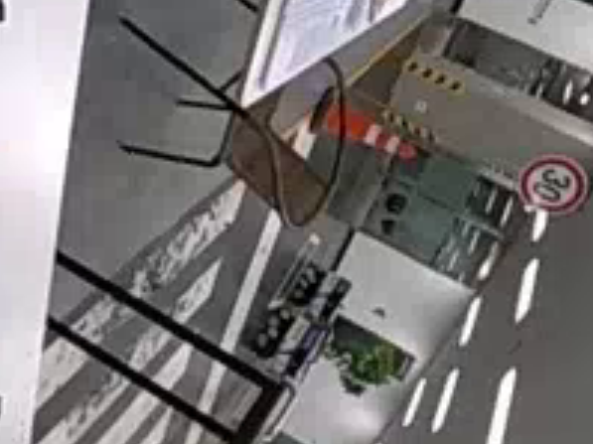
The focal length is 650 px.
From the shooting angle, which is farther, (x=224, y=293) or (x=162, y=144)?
(x=224, y=293)

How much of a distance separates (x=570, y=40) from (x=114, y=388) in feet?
27.533

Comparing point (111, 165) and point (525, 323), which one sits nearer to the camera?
point (111, 165)

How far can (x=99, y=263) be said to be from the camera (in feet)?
8.749

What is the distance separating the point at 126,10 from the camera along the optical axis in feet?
6.390

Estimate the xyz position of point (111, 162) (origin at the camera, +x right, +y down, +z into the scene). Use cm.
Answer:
(-69.3, -22.2, 235.4)

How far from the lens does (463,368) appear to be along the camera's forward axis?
9.200 metres

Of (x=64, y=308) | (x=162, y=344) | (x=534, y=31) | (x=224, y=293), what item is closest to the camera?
(x=64, y=308)

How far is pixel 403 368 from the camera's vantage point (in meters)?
10.242

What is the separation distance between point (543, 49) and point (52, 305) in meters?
9.041

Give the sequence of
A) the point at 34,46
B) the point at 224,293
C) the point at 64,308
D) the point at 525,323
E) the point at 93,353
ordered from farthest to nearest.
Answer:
the point at 525,323, the point at 224,293, the point at 64,308, the point at 93,353, the point at 34,46

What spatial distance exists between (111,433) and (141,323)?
0.966 metres

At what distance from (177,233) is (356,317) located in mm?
7362

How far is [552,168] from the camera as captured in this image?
4782 millimetres

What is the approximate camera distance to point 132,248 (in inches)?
116.11

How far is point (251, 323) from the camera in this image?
7.502 meters

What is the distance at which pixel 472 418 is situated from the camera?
753.8cm

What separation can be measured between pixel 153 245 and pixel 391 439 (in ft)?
25.551

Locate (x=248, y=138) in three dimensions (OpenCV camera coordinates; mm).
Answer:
(-165, -279, 2151)

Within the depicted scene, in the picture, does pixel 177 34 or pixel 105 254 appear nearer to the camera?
pixel 177 34

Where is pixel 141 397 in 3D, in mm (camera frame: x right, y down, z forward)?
(-1074, 1213, 4383)

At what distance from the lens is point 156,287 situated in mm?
3529

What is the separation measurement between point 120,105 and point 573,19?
28.848 feet
